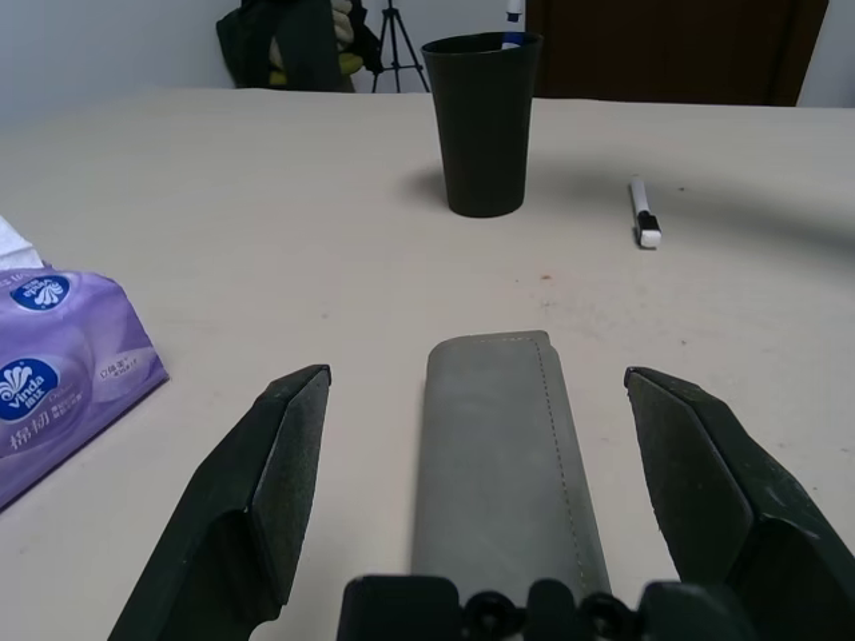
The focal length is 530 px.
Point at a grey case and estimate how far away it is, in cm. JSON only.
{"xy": [505, 521], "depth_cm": 16.3}
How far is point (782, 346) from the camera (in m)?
0.253
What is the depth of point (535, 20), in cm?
186.3
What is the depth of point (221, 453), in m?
0.085
